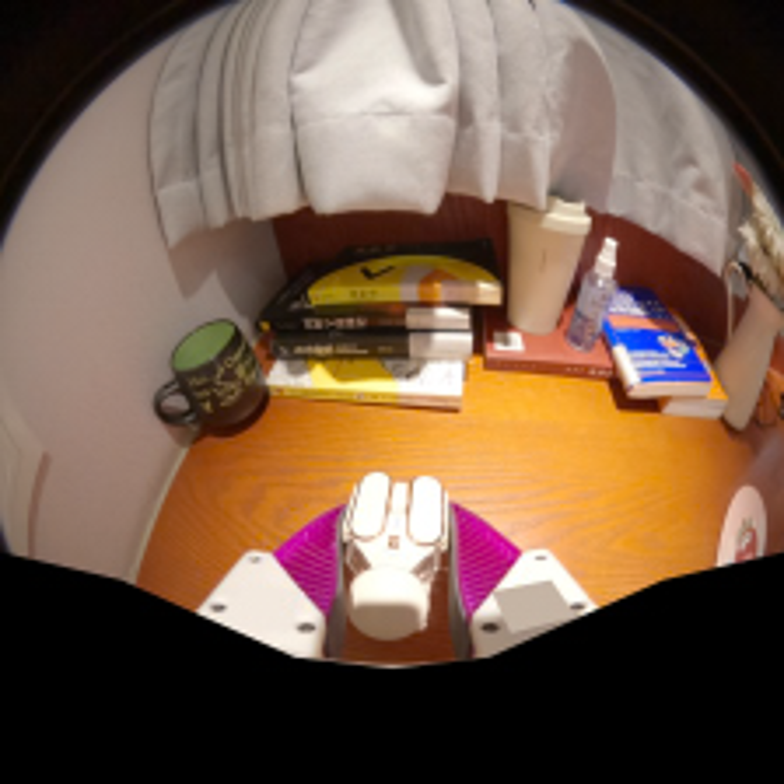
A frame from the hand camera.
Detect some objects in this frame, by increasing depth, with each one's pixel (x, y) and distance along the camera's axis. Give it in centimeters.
1. black mug: [215, 365]; 24.2 cm
2. beige tumbler: [544, 250]; 24.9 cm
3. clear spray bottle: [596, 292]; 25.0 cm
4. book: [386, 383]; 29.8 cm
5. book: [390, 344]; 30.1 cm
6. book: [355, 316]; 30.3 cm
7. book: [362, 278]; 31.8 cm
8. book: [505, 348]; 31.9 cm

